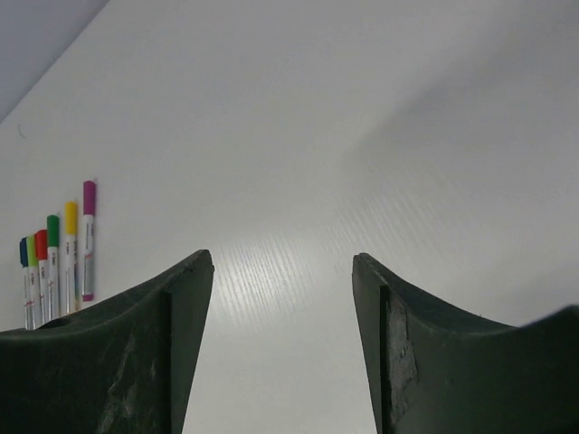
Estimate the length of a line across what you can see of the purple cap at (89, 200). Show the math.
Actual size ≈ 4.0 cm
Edges: (89, 181), (89, 214)
Size in pixels = 214 − 181 = 33 px
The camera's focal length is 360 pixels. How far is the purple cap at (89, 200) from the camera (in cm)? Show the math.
Distance = focal length × actual size / size in pixels = 360 × 4.0 / 33 = 43.6 cm
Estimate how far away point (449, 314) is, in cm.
7.9
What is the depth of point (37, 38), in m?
0.478
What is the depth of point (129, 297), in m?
0.093
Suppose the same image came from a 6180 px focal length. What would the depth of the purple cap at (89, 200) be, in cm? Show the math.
Distance = focal length × actual size / size in pixels = 6180 × 4.0 / 33 = 749.1 cm
